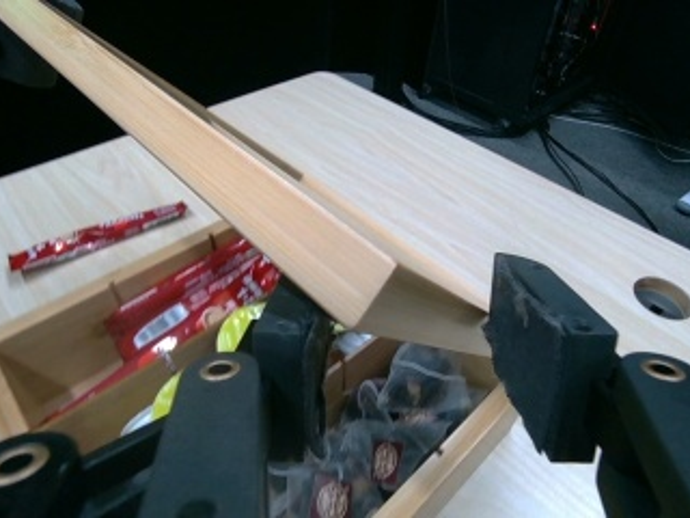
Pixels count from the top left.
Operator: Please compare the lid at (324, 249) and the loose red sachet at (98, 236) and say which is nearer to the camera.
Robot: The lid
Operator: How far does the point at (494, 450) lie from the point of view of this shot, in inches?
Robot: 11.7 in
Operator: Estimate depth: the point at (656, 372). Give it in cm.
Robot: 6.4 cm
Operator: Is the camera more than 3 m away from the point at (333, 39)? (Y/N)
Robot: N
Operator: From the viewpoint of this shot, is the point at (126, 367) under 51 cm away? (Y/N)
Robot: Y
